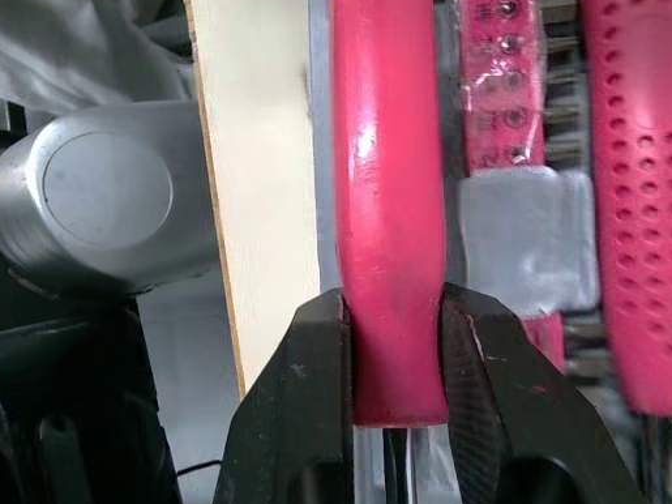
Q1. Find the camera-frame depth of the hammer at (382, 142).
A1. 0.086 metres

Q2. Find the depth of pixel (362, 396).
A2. 0.085 metres

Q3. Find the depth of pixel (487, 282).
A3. 0.106 metres

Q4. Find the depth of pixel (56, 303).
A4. 0.234 metres

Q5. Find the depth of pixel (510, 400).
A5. 0.061 metres

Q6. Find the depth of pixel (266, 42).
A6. 0.138 metres

